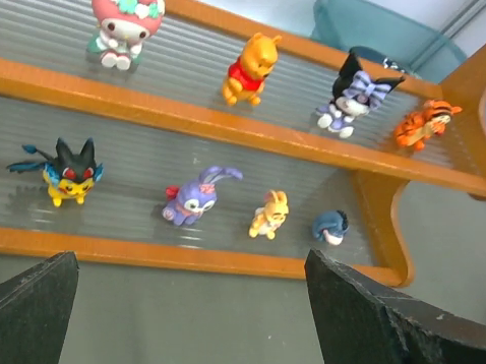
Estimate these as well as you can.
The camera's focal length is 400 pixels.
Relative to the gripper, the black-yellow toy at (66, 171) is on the left.
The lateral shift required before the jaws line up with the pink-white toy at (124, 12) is 39mm to the left.
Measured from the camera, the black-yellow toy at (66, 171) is 312mm away.
